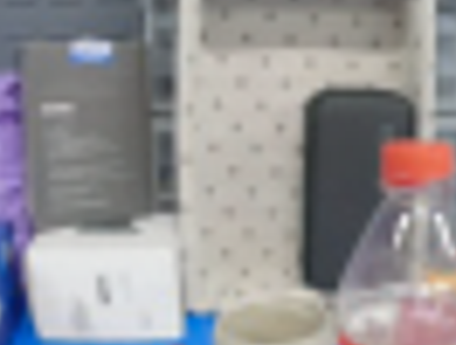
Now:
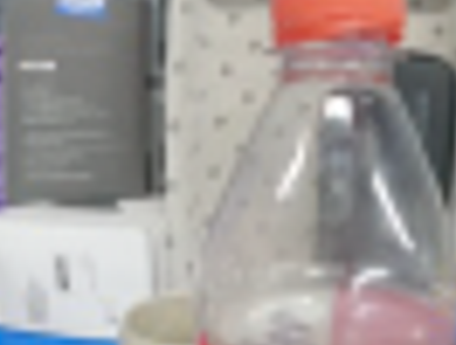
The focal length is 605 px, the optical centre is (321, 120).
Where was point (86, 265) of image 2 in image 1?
[123, 281]
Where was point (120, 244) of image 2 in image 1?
[152, 262]
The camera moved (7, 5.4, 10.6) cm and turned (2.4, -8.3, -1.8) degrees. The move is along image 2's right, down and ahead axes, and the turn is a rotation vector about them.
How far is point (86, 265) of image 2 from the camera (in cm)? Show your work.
Match in image 1: (123, 281)
Lens distortion: too large to triangulate
Estimated depth ≈ 42.7 cm
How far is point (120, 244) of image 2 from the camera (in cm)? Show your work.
Match in image 1: (152, 262)
Lens distortion: too large to triangulate
Estimated depth ≈ 42.9 cm
